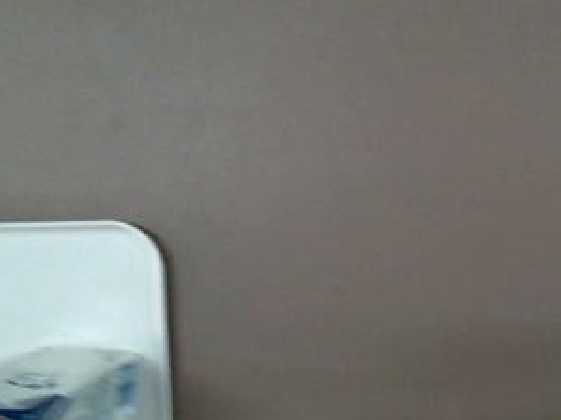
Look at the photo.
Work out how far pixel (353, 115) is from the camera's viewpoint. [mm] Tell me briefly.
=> 502 mm or so.
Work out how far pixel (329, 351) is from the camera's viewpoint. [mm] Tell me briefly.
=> 509 mm or so.
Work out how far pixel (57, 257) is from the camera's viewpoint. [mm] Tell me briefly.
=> 535 mm or so.
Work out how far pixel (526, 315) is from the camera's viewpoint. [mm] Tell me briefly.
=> 484 mm or so.
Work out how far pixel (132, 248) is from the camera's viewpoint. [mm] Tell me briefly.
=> 521 mm or so.
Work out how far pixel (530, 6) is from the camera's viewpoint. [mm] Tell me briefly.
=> 481 mm or so.
